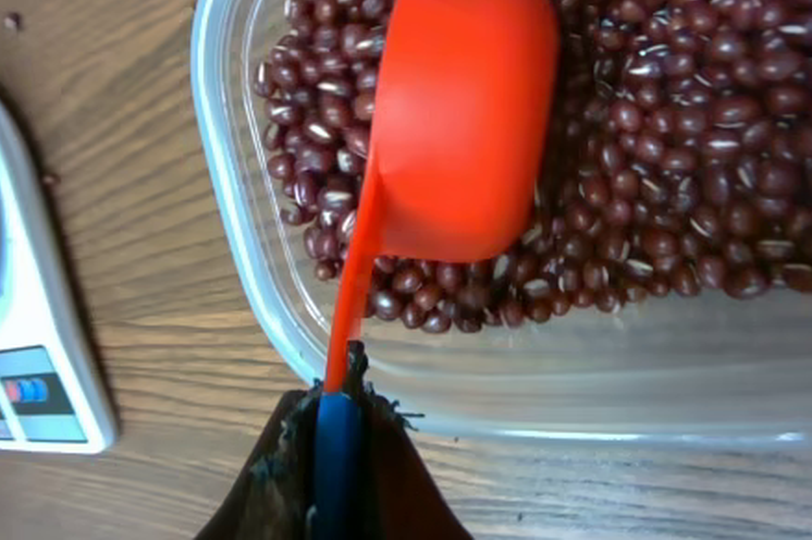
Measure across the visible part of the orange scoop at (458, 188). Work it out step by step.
True size ≈ 3.1 cm
Endpoints: (366, 171), (532, 202)
Size in pixels = √((532 - 366)² + (202 - 171)²) = 169 px
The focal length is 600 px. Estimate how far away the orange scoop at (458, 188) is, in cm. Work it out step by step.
Distance = focal length · true size / size in pixels = 600 · 3.1 / 169 = 11.0 cm
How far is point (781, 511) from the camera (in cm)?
15.5
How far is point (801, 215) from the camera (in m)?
0.107
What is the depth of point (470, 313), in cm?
13.6
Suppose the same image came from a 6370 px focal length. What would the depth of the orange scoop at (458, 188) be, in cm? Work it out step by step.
Distance = focal length · true size / size in pixels = 6370 · 3.1 / 169 = 116.8 cm
